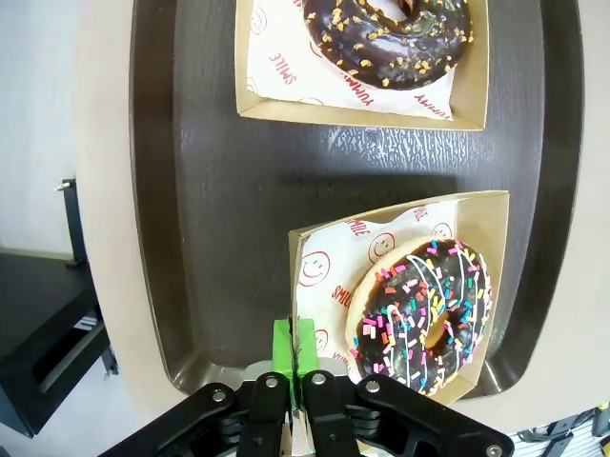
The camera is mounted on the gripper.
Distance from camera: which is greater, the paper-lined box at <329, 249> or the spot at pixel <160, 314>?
The spot at pixel <160, 314> is farther.
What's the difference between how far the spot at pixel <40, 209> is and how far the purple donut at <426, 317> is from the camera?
By about 935 mm.
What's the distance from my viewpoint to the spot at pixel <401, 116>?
178 mm or so.
